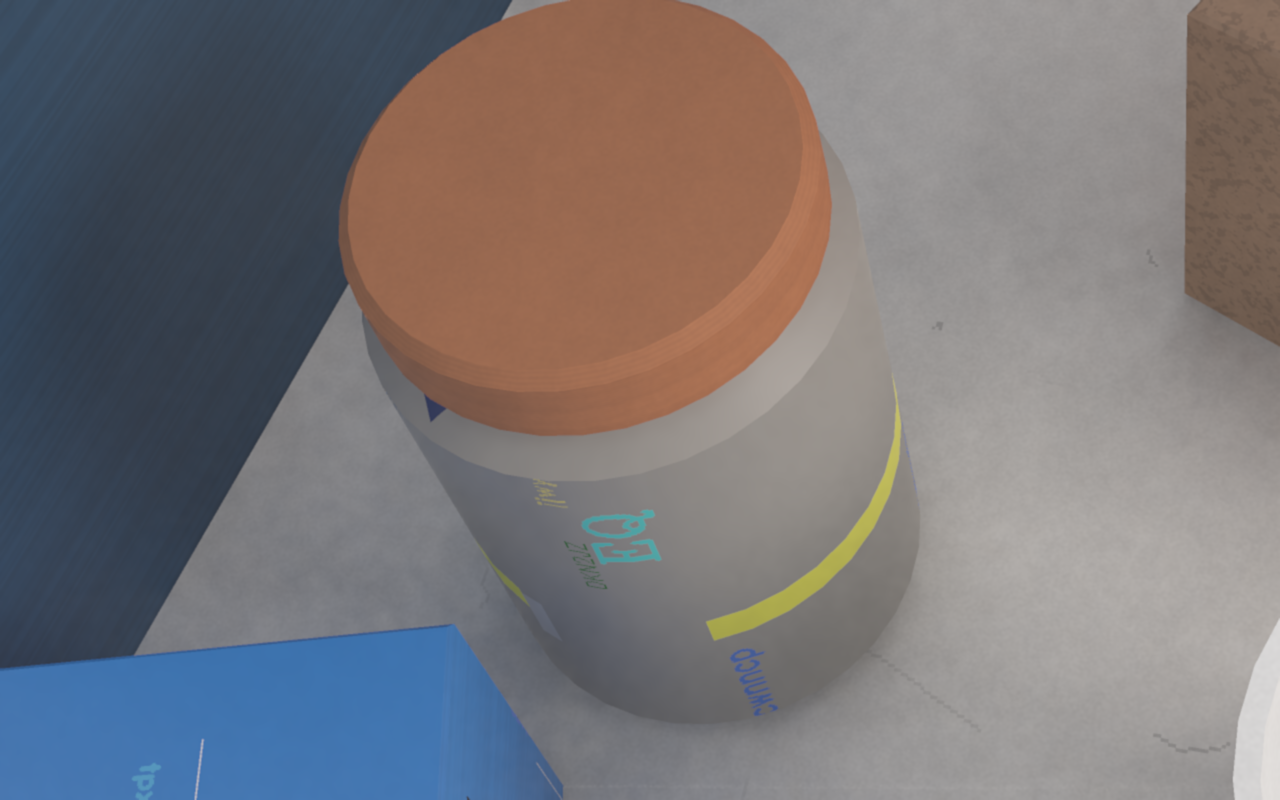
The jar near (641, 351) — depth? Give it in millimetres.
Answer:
255 millimetres.
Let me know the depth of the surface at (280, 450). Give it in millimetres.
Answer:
394 millimetres.
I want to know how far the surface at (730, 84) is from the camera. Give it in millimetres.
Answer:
275 millimetres.
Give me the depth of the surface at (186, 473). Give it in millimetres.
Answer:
378 millimetres.
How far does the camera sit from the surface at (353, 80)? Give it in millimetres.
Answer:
396 millimetres.
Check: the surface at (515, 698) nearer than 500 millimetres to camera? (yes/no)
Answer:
Yes.
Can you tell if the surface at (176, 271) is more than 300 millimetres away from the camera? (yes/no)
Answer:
Yes.
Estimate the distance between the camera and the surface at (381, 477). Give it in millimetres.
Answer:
386 millimetres.
